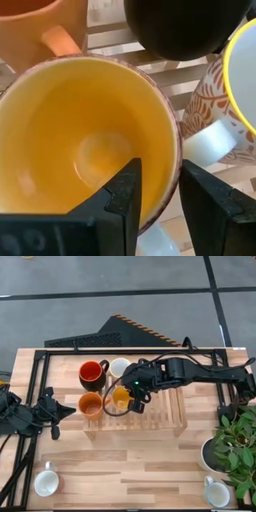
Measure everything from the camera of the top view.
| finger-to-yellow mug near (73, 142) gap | 2.7 inches. |
